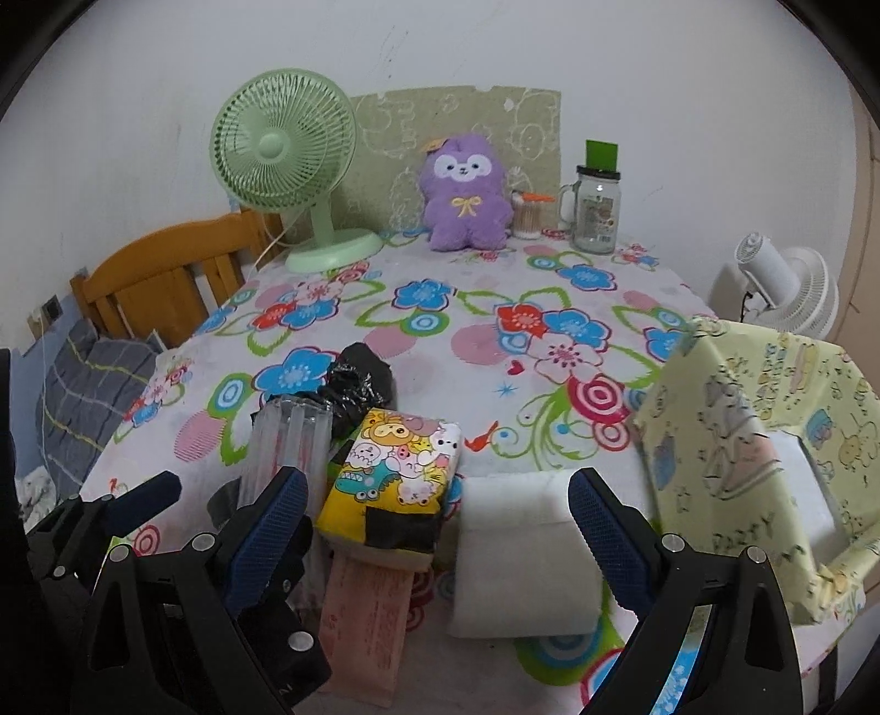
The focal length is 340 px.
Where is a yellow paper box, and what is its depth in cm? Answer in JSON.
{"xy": [383, 507], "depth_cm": 14.1}
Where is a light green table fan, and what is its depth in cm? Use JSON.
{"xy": [285, 135], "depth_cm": 32.0}
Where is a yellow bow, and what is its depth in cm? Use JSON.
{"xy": [462, 202], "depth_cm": 47.0}
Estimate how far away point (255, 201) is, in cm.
39.1
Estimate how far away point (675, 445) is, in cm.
15.0
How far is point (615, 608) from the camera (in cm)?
12.8
